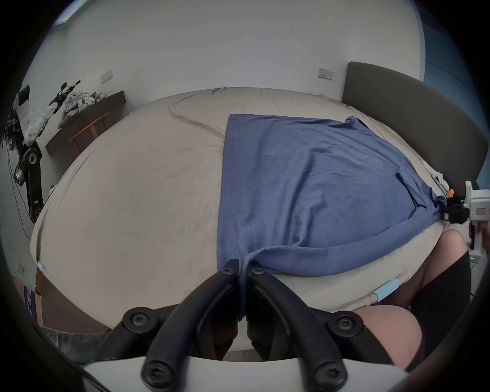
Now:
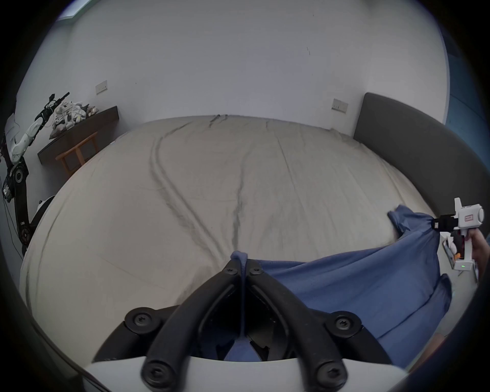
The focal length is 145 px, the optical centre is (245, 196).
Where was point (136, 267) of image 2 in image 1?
[172, 149]
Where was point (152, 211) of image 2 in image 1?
[180, 128]
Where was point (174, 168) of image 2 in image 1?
[192, 112]
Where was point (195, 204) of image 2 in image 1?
[212, 122]
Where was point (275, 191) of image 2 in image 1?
[267, 115]
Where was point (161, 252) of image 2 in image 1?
[192, 139]
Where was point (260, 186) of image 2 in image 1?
[256, 114]
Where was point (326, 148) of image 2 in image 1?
[310, 103]
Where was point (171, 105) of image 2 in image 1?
[174, 84]
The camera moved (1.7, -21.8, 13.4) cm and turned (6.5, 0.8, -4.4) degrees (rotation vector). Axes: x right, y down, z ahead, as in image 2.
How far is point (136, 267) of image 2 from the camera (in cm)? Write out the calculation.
Same point in image 1: (172, 149)
Lens distortion: too large to triangulate
Depth ≈ 18.9 cm
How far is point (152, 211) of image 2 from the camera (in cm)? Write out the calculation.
Same point in image 1: (180, 128)
Lens distortion: too large to triangulate
Depth ≈ 28.6 cm
